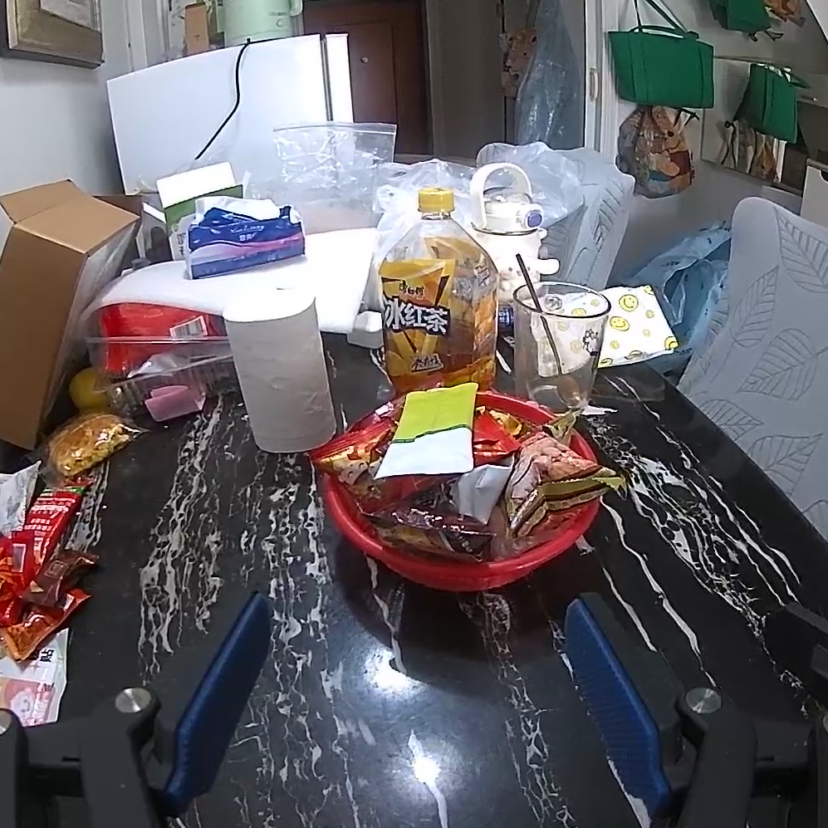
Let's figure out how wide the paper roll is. About 7 centimeters.
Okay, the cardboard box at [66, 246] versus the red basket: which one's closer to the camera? The red basket.
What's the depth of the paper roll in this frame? About 37 centimeters.
